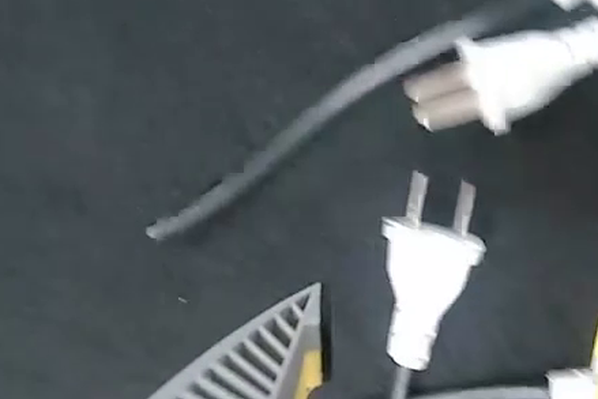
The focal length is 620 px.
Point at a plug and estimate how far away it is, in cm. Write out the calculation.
Position in the image: (431, 258)
Endpoints: (387, 272), (469, 269)
Size in the image = √((469 − 387)² + (272 − 269)²) = 82 px
Physical size ≈ 2.1 cm
Distance from the camera = focal length × physical size / size in the image = 620 × 2.1 / 82 = 15.9 cm
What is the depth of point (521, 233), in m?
0.161
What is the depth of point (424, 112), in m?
0.153
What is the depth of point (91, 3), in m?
0.185
